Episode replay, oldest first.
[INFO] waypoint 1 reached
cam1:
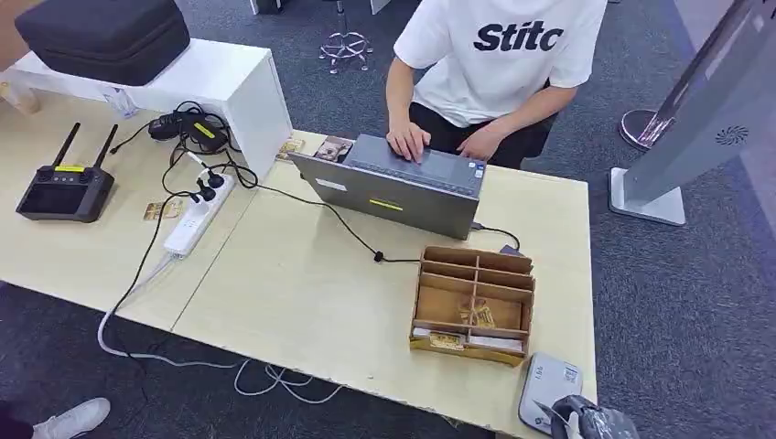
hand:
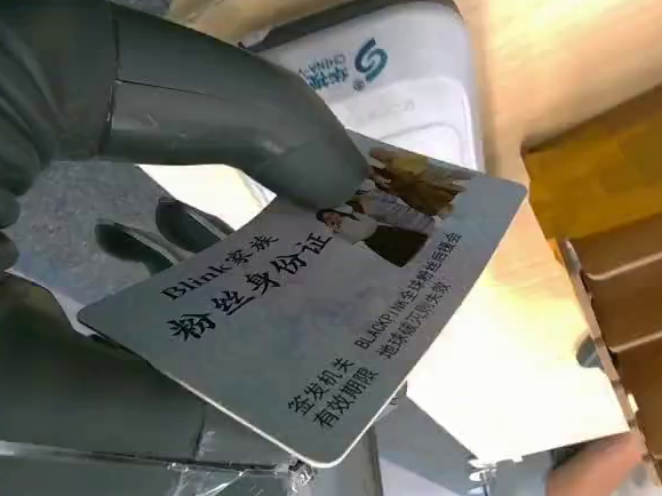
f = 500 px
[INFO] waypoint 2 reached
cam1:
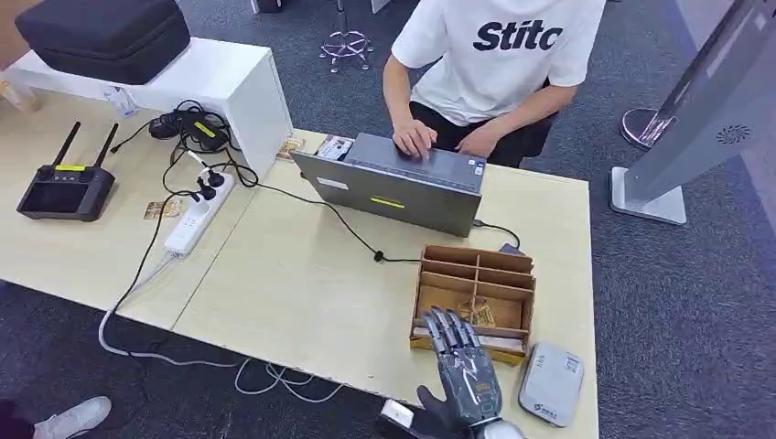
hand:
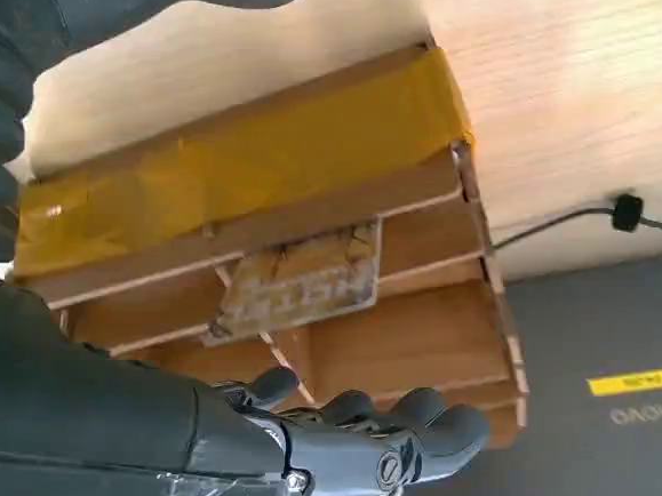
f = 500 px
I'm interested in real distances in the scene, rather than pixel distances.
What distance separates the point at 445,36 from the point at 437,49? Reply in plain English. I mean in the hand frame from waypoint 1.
Close to 5 mm.
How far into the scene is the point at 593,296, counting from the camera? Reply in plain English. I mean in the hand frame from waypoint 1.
The depth is 206 mm.
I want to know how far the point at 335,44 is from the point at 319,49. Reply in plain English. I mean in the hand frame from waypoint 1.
6 mm or so.
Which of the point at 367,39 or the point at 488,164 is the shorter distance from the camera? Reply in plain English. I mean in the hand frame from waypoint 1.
The point at 367,39 is in front.
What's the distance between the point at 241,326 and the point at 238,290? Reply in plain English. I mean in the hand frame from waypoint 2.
That's roughly 23 mm.
